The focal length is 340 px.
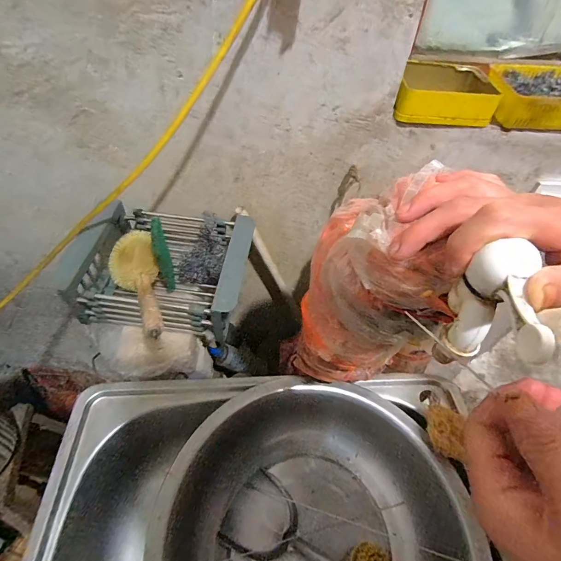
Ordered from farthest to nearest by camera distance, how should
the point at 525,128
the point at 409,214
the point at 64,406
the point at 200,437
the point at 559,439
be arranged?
the point at 64,406
the point at 525,128
the point at 200,437
the point at 409,214
the point at 559,439

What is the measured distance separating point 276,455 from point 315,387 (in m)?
0.123

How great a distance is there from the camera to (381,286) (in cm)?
25.3

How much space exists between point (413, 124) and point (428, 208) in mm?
360

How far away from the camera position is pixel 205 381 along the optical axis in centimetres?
48.2

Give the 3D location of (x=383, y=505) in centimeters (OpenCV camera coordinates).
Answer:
(14.3, 31.2, 47.0)

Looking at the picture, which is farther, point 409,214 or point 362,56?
point 362,56

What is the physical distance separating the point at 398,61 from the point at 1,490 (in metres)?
0.842

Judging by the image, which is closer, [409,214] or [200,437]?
[409,214]

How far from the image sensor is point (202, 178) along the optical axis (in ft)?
1.899

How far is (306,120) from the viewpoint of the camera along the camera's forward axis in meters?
0.508

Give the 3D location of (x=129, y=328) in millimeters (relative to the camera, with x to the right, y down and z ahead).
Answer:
(-233, 74, 524)

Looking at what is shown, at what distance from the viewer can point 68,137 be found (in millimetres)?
518

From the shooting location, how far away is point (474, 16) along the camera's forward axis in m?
0.538

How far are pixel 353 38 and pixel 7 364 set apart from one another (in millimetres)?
1141

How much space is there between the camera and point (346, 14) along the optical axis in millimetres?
417

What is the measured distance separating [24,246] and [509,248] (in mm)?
809

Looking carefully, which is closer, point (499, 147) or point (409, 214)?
point (409, 214)

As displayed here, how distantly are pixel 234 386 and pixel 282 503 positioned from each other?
171 millimetres

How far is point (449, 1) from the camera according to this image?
0.523 meters

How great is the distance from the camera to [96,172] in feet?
1.830

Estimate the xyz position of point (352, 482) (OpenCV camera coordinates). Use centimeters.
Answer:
(10.4, 29.2, 49.2)

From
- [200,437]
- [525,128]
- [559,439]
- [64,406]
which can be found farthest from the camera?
[64,406]
